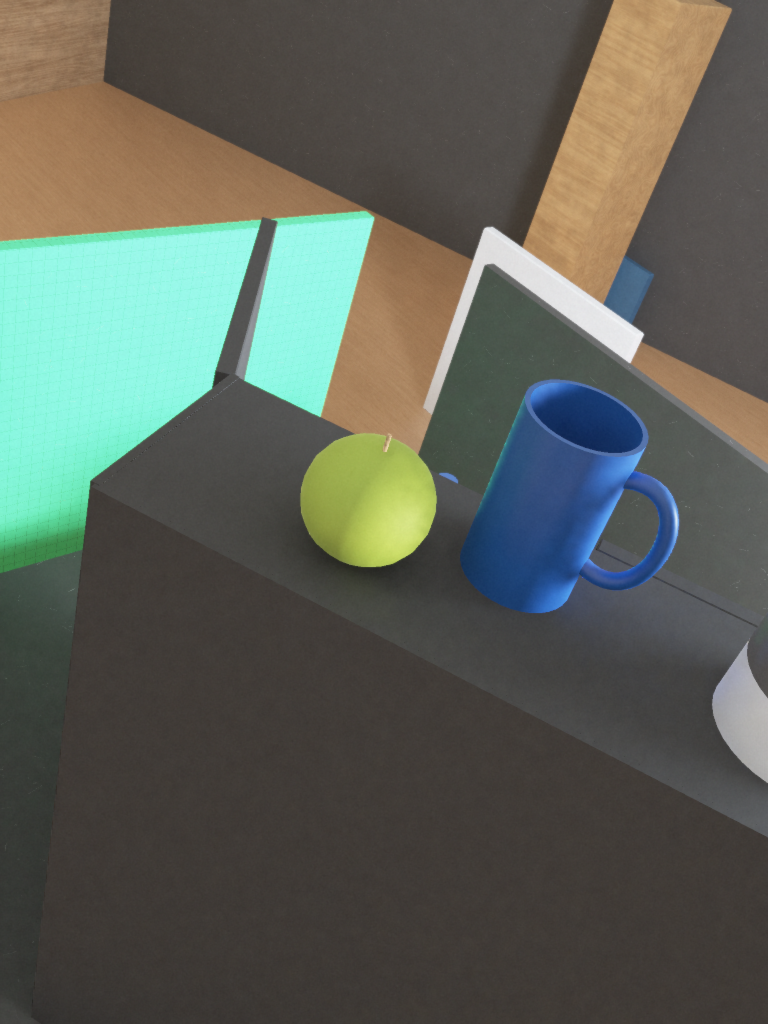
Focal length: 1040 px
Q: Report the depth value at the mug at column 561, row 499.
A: 52.6 cm
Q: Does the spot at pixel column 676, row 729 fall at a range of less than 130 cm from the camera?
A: yes
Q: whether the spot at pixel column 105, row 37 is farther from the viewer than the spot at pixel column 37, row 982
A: yes
